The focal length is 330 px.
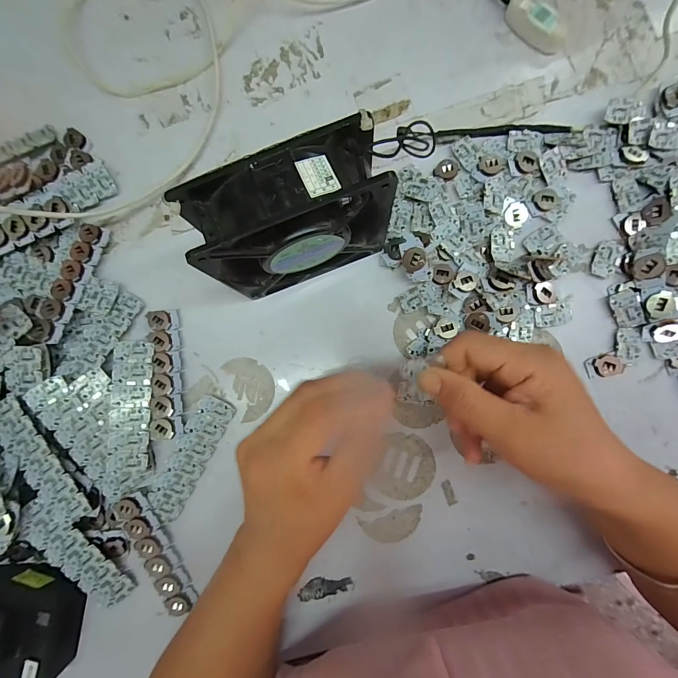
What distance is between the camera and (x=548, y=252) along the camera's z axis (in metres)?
0.27

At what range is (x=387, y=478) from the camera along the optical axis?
0.28 m

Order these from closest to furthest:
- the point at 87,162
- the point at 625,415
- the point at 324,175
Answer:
the point at 324,175, the point at 625,415, the point at 87,162

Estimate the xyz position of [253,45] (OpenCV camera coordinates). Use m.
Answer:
(-0.078, -0.266, 0.302)

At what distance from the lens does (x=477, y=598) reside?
262 millimetres

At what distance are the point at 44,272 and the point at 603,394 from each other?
483 mm

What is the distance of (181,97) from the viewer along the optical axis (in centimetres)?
30.6

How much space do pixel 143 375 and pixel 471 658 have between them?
0.30 metres

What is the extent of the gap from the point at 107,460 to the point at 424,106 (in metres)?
0.40

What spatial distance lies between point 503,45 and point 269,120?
214 millimetres

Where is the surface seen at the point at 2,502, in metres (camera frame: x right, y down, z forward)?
(-0.250, 0.122, 0.248)

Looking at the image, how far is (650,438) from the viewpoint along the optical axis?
10.41 inches

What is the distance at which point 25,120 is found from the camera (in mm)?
308

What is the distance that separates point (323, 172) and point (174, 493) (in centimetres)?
27.1

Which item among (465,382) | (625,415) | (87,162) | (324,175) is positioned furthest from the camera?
(87,162)

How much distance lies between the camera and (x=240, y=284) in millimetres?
251

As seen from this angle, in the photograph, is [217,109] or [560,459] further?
[217,109]

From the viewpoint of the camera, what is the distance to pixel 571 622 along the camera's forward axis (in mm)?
202

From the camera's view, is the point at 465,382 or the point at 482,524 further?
the point at 482,524

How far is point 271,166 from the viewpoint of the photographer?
0.17 meters

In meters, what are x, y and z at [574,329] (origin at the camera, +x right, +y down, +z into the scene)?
(0.191, -0.007, 0.270)

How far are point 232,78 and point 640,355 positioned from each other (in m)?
0.42

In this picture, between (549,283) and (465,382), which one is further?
(549,283)
